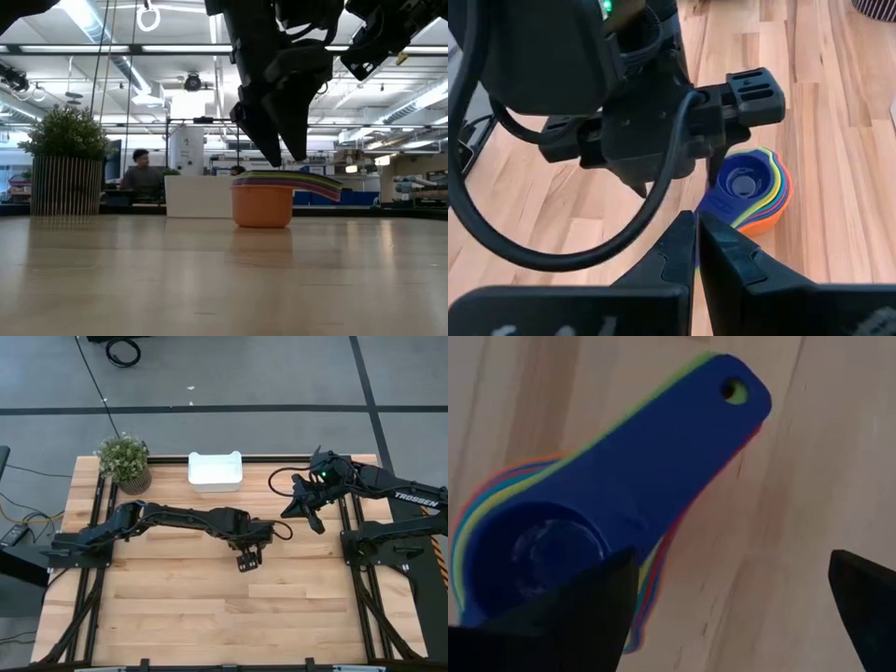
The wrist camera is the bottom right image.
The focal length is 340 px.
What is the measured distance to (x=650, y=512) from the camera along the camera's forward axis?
0.114 metres

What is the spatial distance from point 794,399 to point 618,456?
0.108 meters

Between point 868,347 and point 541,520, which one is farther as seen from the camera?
point 868,347

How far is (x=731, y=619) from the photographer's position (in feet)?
0.608

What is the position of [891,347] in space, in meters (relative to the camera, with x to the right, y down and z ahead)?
(0.114, -0.082, 0.167)

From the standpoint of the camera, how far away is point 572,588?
0.250ft

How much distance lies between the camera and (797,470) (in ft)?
0.578

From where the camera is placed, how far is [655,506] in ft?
0.376

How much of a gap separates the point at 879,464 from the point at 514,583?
0.180 meters

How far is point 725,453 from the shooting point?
11.8 centimetres

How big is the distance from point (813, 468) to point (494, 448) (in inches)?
6.76

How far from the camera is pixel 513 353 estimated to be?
0.190 m

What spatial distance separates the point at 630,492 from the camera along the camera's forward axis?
4.50 inches

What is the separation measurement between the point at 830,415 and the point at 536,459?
0.159 meters

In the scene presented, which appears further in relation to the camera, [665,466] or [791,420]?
[791,420]

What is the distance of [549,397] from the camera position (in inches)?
7.46

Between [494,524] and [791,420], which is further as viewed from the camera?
[791,420]

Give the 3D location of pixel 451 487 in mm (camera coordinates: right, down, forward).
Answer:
(-119, -9, 199)

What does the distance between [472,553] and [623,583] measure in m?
0.065

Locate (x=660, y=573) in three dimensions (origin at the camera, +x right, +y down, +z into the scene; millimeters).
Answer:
(-6, 38, 188)
